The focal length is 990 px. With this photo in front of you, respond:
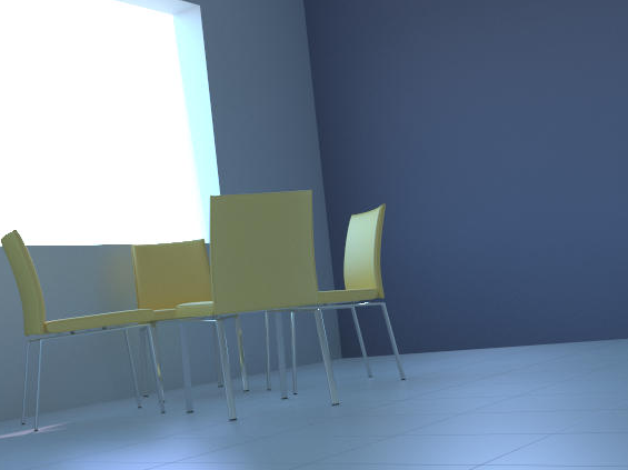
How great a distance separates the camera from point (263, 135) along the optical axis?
5598 mm

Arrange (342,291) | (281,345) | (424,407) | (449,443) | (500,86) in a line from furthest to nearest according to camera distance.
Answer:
(500,86) → (342,291) → (281,345) → (424,407) → (449,443)

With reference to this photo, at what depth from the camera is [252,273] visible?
3115mm

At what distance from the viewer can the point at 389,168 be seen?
5752 millimetres

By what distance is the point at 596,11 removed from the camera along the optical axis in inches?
200

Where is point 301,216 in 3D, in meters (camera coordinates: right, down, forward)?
(-0.04, -0.06, 3.18)

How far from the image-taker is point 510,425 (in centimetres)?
227

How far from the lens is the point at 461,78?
5.49m

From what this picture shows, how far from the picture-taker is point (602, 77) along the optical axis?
5047 mm

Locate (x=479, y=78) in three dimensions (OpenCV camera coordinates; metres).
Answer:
(0.90, -0.84, 5.43)

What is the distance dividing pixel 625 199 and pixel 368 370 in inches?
67.3

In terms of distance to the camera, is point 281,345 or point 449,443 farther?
point 281,345

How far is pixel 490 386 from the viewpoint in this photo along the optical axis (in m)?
3.25

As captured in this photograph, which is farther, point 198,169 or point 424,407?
point 198,169

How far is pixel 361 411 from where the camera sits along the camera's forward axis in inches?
113

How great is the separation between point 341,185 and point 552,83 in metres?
1.39

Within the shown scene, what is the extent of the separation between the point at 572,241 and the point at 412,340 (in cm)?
110

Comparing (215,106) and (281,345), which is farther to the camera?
(215,106)

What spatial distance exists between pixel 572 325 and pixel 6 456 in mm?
3278

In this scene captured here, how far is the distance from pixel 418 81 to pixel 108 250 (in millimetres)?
2125

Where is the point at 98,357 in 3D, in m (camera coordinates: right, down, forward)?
(-0.97, 0.55, 4.37)

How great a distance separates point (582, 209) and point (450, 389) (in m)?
2.14

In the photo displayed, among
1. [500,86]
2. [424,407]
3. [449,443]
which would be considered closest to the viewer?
[449,443]
